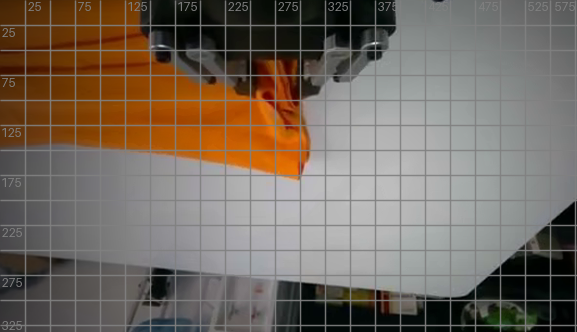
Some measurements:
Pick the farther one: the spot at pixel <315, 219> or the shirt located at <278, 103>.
The spot at pixel <315, 219>, I'd say.
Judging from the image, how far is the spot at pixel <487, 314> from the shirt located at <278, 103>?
~159.2 centimetres
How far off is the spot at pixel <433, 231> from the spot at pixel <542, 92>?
About 21.4 centimetres, straight-line.
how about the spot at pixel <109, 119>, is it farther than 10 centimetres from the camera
Yep.
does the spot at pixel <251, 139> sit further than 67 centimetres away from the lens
Nope.
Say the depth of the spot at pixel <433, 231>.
37.7 centimetres or so.
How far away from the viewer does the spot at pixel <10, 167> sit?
The camera is 40.0 centimetres from the spot at pixel <10, 167>.
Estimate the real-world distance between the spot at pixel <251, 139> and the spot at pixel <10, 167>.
Around 33.3 centimetres.
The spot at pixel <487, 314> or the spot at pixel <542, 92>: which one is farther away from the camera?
The spot at pixel <487, 314>, it's more distant.
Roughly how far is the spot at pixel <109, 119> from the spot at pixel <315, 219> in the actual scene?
Roughly 24.6 centimetres in a straight line.
